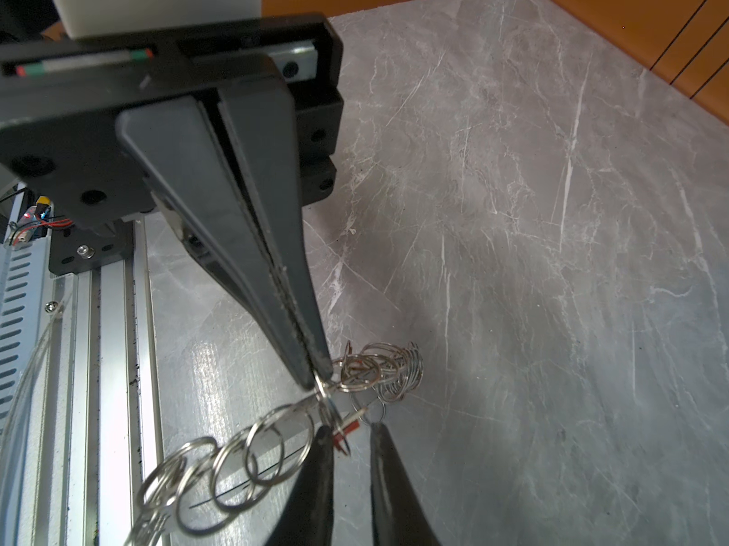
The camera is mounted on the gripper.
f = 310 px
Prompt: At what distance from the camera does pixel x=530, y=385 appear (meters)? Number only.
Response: 0.254

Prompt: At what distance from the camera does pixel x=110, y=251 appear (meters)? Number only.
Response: 0.281

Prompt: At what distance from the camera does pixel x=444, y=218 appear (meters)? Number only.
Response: 0.324

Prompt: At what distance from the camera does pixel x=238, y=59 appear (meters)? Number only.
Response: 0.085

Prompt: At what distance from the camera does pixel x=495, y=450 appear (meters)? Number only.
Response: 0.233

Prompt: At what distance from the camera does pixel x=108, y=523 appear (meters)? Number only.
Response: 0.203

